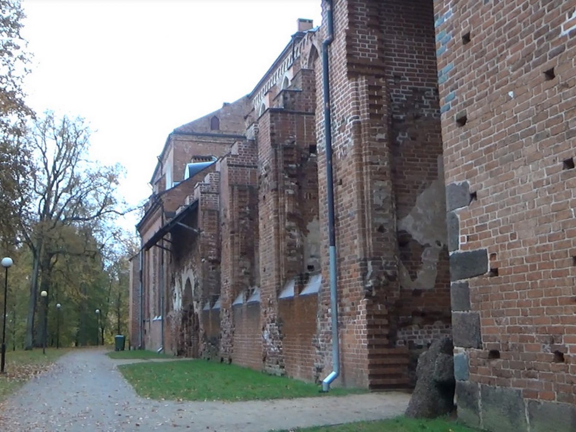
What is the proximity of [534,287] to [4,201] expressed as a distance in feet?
54.3

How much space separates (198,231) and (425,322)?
15.5 metres

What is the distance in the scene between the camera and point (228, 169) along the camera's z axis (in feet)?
69.7

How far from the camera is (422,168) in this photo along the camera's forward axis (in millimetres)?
11908

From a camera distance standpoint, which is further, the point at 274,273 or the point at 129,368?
the point at 129,368

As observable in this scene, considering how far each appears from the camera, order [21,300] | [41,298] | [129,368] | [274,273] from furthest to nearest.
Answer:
[21,300] > [41,298] > [129,368] > [274,273]

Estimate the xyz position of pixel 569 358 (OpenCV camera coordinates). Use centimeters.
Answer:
(253, 128, 585)

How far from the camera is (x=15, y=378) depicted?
1884 cm

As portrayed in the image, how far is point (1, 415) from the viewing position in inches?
429

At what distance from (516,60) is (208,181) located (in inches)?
796

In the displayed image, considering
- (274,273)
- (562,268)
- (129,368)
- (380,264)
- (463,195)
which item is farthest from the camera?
(129,368)

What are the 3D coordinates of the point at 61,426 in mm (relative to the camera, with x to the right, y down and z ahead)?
(-3136, 2912, 9381)

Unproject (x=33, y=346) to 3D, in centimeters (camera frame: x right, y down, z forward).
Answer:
(-1651, 849, 4411)

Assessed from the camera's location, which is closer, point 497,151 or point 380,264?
point 497,151

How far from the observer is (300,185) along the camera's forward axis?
53.6ft

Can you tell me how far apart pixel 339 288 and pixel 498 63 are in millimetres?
5958

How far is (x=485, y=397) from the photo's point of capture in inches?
274

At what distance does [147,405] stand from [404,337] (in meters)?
4.43

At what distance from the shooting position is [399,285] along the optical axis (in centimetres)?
1135

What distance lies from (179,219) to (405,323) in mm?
18205

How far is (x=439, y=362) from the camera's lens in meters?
8.01

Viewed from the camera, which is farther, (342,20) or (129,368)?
(129,368)

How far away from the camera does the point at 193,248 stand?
91.3ft
